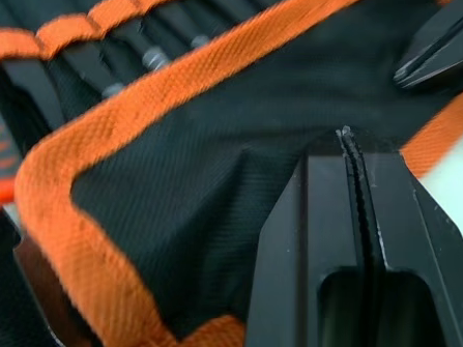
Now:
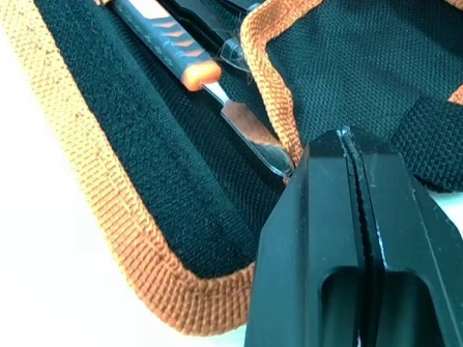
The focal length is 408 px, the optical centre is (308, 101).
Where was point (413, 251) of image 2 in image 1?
on the gripper
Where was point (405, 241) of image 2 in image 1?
on the gripper
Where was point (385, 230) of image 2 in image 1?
on the gripper
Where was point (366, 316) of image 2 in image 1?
on the gripper
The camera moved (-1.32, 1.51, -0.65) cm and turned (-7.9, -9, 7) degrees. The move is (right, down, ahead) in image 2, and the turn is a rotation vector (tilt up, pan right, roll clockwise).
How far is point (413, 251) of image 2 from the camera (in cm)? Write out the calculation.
Match in image 1: it moves with the camera, so can't triangulate
Estimated depth ≈ 6.0 cm
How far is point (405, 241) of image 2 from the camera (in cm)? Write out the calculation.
Match in image 1: it moves with the camera, so can't triangulate
Estimated depth ≈ 6.1 cm
